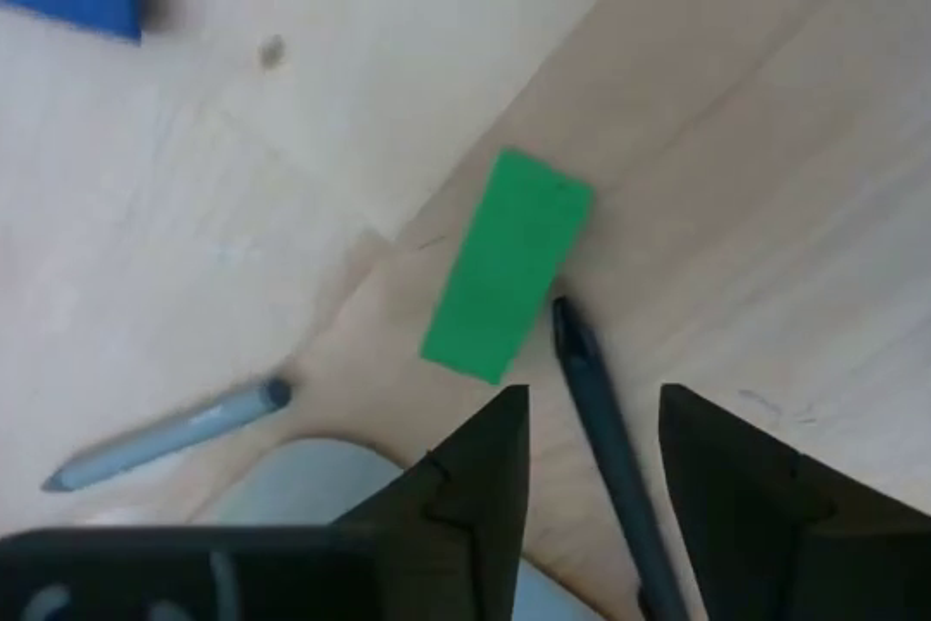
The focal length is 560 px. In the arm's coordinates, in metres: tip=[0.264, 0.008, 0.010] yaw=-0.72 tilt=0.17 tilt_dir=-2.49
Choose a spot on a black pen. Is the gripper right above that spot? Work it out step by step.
Black pen: pixel (573, 337)
Where the gripper would land: (594, 367)
Offset right in the image ≈ -0.005 m
Offset up in the image ≈ 0.007 m
Image right, in the arm's axes = (cos(yaw), sin(yaw)) = (cos(-0.72), sin(-0.72)) = (0.752, -0.659)
Image up, in the arm's axes = (-sin(yaw), cos(yaw)) = (0.659, 0.752)
Move = offset right * image right + offset up * image up = -0.005 * (0.752, -0.659) + 0.007 * (0.659, 0.752) = (0.001, 0.009) m
New position = tip + move = (0.264, 0.008) + (0.001, 0.009) = (0.265, 0.017) m
Distance to move = sqrt(0.001^2 + 0.009^2) = 0.009 m
Lined up (within 0.02 m)? 0.009 < 0.02, so yes
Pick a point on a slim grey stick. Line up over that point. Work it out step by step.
Slim grey stick: pixel (252, 404)
Where the gripper would land: (594, 367)
Offset right in the image ≈ -0.082 m
Offset up in the image ≈ -0.014 m
Image right, in the arm's axes = (cos(yaw), sin(yaw)) = (cos(-0.72), sin(-0.72)) = (0.752, -0.659)
Image up, in the arm's axes = (-sin(yaw), cos(yaw)) = (0.659, 0.752)
Move = offset right * image right + offset up * image up = -0.082 * (0.752, -0.659) + (-0.014) * (0.659, 0.752) = (-0.071, 0.044) m
New position = tip + move = (0.264, 0.008) + (-0.071, 0.044) = (0.193, 0.052) m
Distance to move = sqrt((-0.071)^2 + 0.044^2) = 0.084 m
Lined up already (within 0.02 m)? 0.084 >= 0.02, so no
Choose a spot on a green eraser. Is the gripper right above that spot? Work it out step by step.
Green eraser: pixel (531, 213)
Where the gripper would land: (594, 367)
Offset right in the image ≈ -0.013 m
Offset up in the image ≈ 0.035 m
Image right, in the arm's axes = (cos(yaw), sin(yaw)) = (cos(-0.72), sin(-0.72)) = (0.752, -0.659)
Image up, in the arm's axes = (-sin(yaw), cos(yaw)) = (0.659, 0.752)
Move = offset right * image right + offset up * image up = -0.013 * (0.752, -0.659) + 0.035 * (0.659, 0.752) = (0.013, 0.035) m
New position = tip + move = (0.264, 0.008) + (0.013, 0.035) = (0.277, 0.043) m
Distance to move = sqrt(0.013^2 + 0.035^2) = 0.037 m
Lined up (within 0.02 m)? 0.037 >= 0.02, so no
